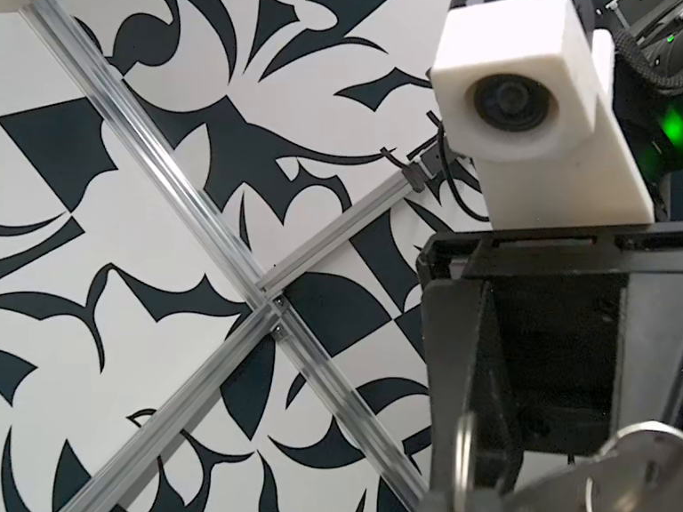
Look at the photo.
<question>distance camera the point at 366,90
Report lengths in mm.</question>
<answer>779 mm</answer>
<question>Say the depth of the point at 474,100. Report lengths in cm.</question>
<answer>13 cm</answer>
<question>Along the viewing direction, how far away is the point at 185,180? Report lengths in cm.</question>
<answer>94 cm</answer>
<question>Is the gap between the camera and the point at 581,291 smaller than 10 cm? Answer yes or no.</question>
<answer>no</answer>
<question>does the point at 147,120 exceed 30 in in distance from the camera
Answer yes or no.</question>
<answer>yes</answer>
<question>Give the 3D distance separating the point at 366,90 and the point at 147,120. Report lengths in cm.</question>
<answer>35 cm</answer>
